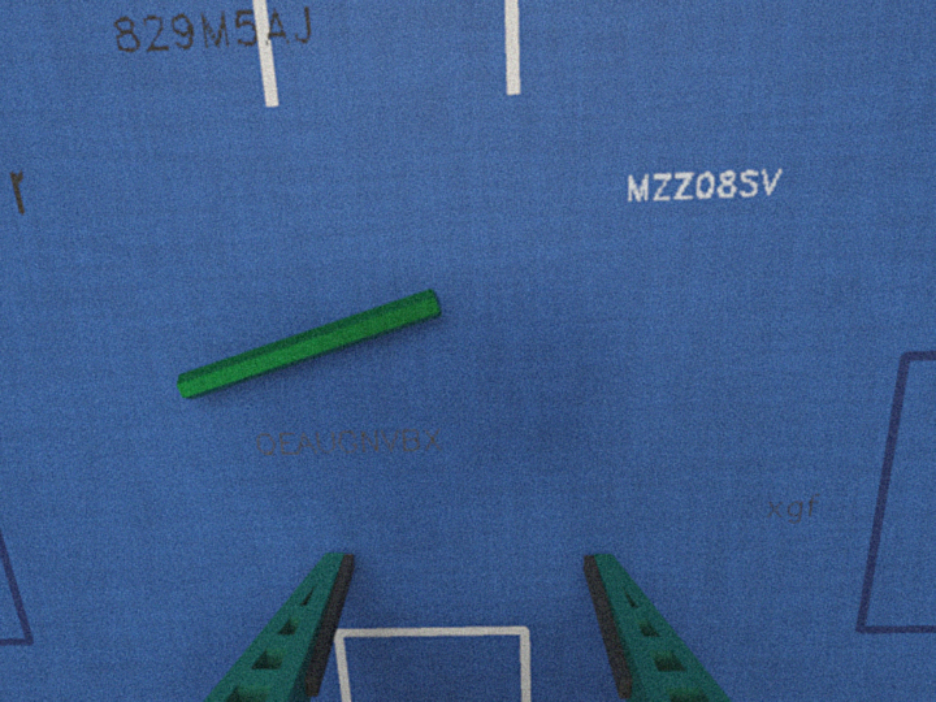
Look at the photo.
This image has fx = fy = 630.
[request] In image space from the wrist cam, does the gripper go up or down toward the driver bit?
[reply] Up
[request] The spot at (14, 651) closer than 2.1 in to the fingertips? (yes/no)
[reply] No
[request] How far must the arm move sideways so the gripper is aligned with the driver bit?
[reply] 1.2 in left
